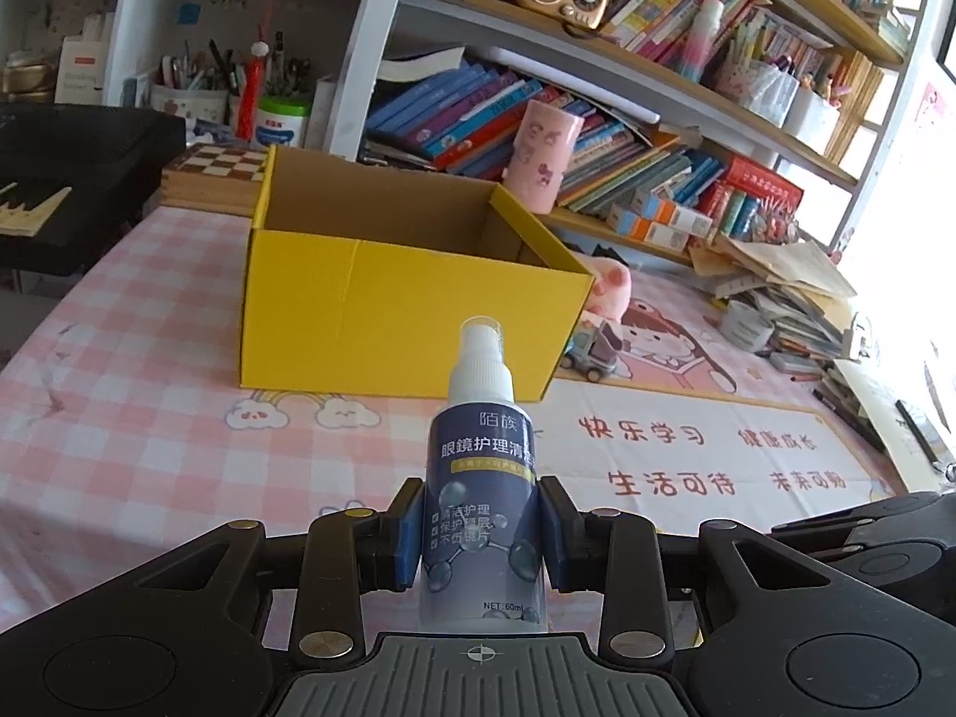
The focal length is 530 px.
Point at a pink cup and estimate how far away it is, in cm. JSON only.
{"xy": [546, 137], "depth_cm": 72.2}
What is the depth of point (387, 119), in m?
0.746
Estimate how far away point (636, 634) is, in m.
0.063
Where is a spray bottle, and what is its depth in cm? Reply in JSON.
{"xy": [483, 584], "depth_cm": 10.7}
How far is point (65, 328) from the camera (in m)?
0.312
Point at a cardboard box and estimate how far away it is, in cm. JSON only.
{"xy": [368, 266], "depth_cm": 30.2}
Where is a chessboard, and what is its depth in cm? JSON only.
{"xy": [218, 179], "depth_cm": 52.8}
